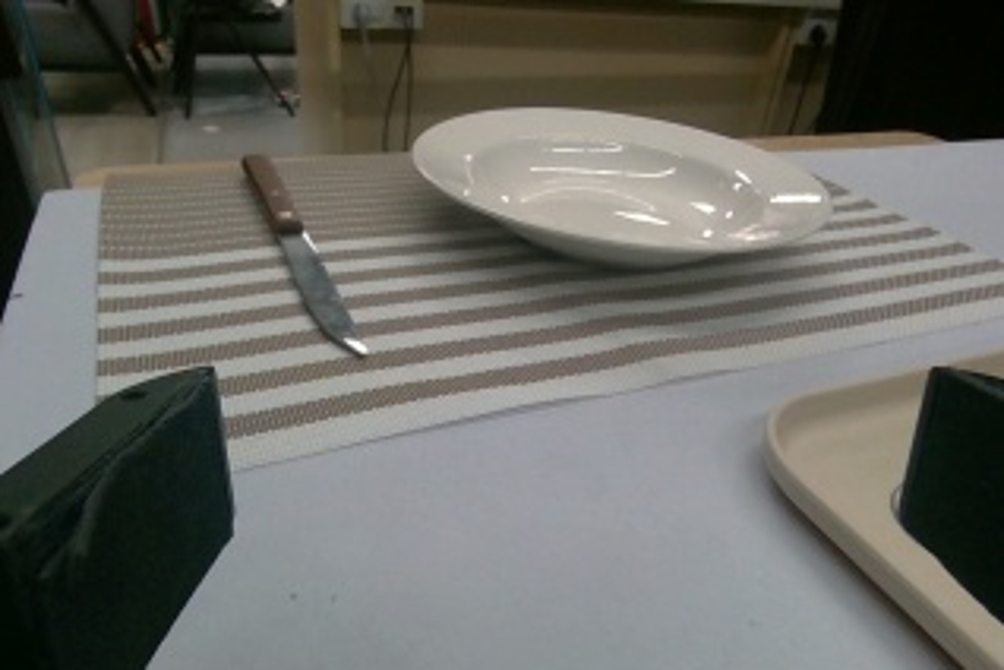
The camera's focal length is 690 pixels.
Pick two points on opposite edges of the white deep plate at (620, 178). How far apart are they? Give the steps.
True size ≈ 19.8 cm
Opposite edges: (413, 159), (825, 218)
Size in pixels = √((825 − 413)² + (218 − 159)²) = 416 px
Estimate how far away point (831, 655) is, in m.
0.163
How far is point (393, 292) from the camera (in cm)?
29.2
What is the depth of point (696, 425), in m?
0.234
